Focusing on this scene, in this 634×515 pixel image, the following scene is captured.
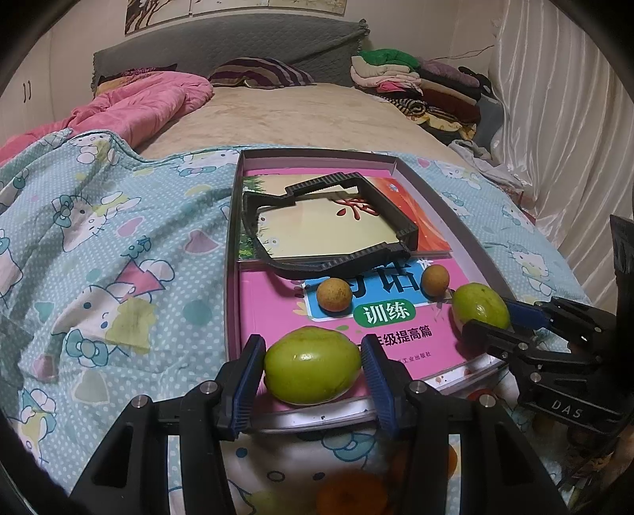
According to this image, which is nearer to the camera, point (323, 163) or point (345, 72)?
point (323, 163)

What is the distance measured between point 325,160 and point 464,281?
0.230 metres

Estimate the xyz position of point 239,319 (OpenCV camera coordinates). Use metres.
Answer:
(-0.050, 0.028, 0.154)

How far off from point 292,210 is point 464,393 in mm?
213

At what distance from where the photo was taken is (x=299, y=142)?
1.284ft

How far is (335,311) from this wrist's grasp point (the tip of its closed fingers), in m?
0.039

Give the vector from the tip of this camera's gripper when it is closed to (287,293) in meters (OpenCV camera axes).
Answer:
(-0.019, -0.023, 0.046)

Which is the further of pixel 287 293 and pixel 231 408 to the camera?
pixel 287 293

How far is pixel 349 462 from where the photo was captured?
0.356 ft

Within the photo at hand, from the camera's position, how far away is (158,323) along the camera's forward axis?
0.451 ft

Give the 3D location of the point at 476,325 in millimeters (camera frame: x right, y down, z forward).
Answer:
(111, 33, 138)

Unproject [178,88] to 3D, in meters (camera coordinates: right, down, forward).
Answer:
(-0.455, -0.632, 0.535)

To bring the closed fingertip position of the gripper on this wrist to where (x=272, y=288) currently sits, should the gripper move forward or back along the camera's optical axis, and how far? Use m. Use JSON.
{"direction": "forward", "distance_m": 0.047}

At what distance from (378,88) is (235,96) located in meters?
0.914

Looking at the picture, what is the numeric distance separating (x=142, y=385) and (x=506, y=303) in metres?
0.277

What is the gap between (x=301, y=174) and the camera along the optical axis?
280 millimetres

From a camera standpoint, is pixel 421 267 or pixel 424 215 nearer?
pixel 421 267

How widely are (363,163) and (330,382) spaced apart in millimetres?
303

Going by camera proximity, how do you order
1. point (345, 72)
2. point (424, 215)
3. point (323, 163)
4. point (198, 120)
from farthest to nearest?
point (345, 72)
point (198, 120)
point (323, 163)
point (424, 215)

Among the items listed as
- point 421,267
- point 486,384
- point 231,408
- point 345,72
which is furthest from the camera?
point 345,72

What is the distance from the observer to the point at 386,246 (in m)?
0.178

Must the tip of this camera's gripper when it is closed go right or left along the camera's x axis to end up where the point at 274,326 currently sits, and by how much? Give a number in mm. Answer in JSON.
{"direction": "left", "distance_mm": 26}

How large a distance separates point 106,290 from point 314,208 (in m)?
0.201

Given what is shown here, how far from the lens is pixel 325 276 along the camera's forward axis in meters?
0.173

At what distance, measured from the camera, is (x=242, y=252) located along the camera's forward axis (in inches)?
7.24

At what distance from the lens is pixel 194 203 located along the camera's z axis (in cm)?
21.2

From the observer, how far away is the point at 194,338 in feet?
0.456
